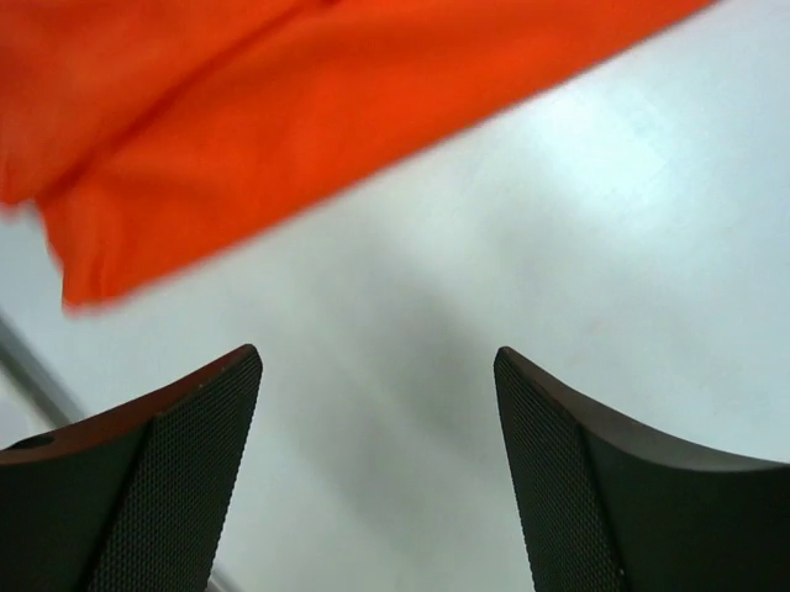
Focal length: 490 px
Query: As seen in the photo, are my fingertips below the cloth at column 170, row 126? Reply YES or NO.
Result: YES
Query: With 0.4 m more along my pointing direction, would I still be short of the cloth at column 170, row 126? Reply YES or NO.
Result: NO
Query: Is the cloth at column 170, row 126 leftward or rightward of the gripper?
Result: left
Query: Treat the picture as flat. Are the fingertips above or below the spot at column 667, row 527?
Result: above
